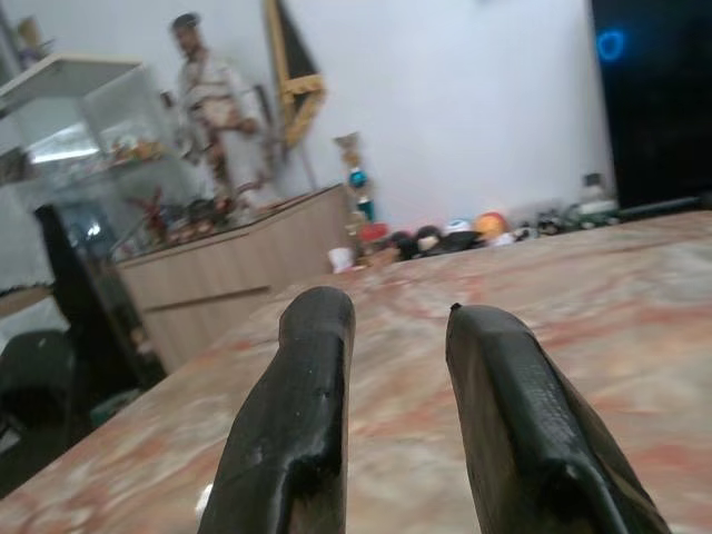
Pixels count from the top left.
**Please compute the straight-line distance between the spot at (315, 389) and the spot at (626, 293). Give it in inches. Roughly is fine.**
The spot at (315, 389) and the spot at (626, 293) sit about 24 in from each other.

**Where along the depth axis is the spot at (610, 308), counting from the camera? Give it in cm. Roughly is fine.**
The spot at (610, 308) is at a depth of 54 cm.

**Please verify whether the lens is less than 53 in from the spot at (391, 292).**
yep

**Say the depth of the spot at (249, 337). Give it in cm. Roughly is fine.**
The camera is separated from the spot at (249, 337) by 85 cm.

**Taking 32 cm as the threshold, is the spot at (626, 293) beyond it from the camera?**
yep

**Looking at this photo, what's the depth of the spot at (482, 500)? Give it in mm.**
The camera is separated from the spot at (482, 500) by 75 mm.

